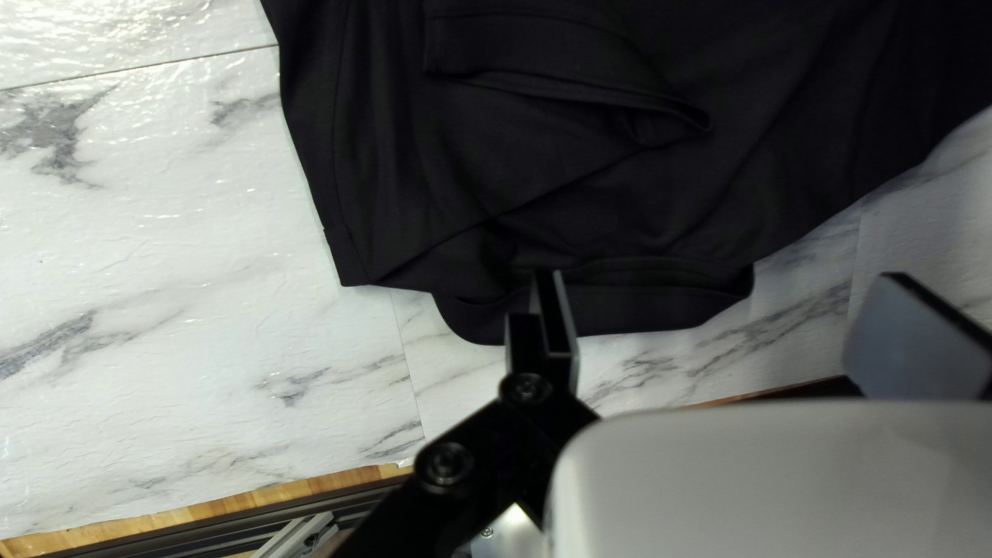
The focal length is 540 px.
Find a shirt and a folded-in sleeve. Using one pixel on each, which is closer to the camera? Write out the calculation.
Shirt: pixel (806, 155), depth: about 32.3 cm
Folded-in sleeve: pixel (559, 72), depth: about 28.0 cm
Compare the depths: 28.0 < 32.3
Closer to the camera: folded-in sleeve
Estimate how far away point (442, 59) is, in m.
0.27
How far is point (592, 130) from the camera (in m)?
0.29
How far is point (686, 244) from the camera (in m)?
0.33
